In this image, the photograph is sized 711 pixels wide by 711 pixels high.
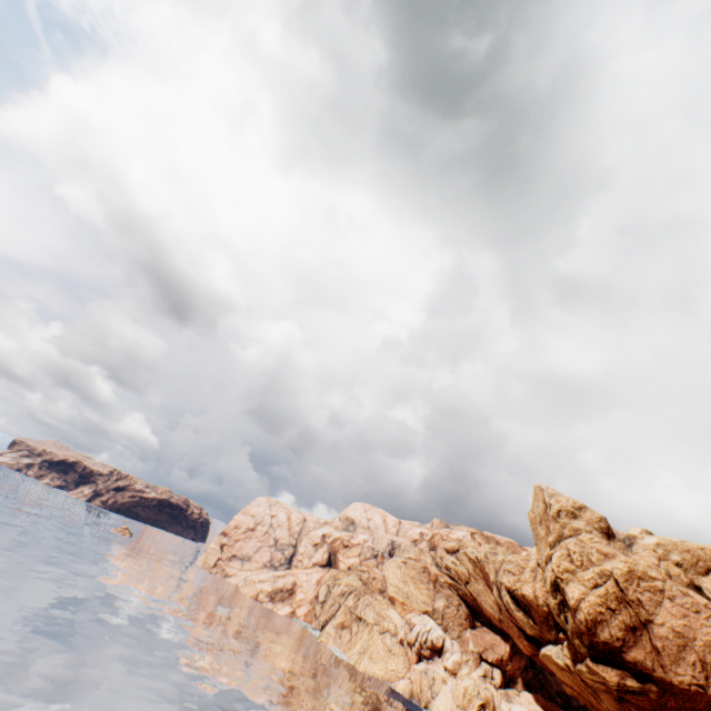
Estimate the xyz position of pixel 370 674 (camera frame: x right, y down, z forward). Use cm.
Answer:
(325, 6918, 7700)

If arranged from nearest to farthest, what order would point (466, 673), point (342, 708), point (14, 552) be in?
point (342, 708)
point (14, 552)
point (466, 673)

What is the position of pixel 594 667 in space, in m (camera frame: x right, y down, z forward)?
(31.57, 41.09, 46.88)

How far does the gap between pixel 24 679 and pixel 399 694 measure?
222ft

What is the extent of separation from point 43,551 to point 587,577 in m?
95.5

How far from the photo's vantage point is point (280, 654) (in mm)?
66688

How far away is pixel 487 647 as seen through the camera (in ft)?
248

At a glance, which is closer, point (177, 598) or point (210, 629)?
point (210, 629)

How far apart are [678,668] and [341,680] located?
2100 inches

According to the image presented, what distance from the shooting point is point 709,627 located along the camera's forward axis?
4309cm

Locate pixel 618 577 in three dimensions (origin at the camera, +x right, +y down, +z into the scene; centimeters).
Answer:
(3552, 2996, 4806)

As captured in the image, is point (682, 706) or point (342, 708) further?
point (342, 708)

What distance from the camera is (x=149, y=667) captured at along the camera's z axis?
44.1 m

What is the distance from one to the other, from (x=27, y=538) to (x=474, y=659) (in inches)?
3734

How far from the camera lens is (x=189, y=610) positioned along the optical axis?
6994 centimetres

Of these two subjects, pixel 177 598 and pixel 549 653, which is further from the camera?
pixel 177 598

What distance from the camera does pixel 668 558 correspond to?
5597 cm

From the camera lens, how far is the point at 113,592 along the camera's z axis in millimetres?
62938

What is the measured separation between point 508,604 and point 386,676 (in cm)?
3210

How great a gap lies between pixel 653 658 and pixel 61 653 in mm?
69350

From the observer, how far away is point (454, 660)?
244ft

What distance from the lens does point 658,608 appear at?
45.4 metres

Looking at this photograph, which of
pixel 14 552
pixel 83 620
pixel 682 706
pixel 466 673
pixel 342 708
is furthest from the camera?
pixel 466 673
